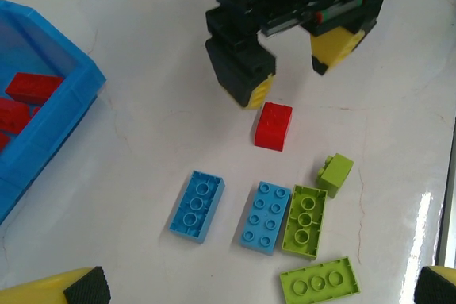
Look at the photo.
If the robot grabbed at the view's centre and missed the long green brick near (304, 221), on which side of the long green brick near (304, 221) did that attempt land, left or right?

left

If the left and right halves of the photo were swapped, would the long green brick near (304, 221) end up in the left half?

yes

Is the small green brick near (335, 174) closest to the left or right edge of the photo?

right

